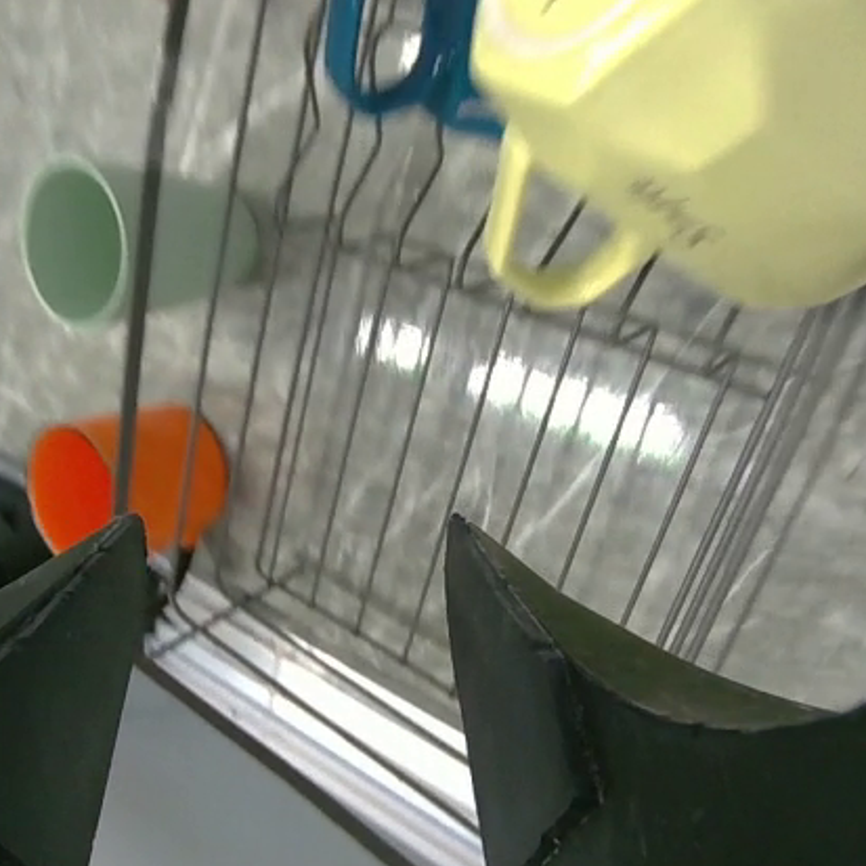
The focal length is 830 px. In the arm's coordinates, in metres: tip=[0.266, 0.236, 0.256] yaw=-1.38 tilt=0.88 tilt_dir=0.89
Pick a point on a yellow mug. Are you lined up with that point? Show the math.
Yellow mug: at (745, 105)
Going straight down, the gripper lands at: (676, 369)
Offset right in the picture ≈ 0.052 m
Offset up in the picture ≈ 0.078 m
Picture right, in the arm's axes = (cos(yaw), sin(yaw)) = (cos(-1.38), sin(-1.38)) = (0.190, -0.982)
Picture up, in the arm's axes = (-sin(yaw), cos(yaw)) = (0.982, 0.190)
Move = offset right · picture right + offset up · picture up = 0.052 · (0.190, -0.982) + 0.078 · (0.982, 0.190) = (0.086, -0.036) m
New position = tip + move = (0.266, 0.236) + (0.086, -0.036) = (0.352, 0.200) m
Distance to move = √(0.086² + (-0.036)²) = 0.093 m
Lined up (within 0.02 m)? 0.093 ≥ 0.02, so no
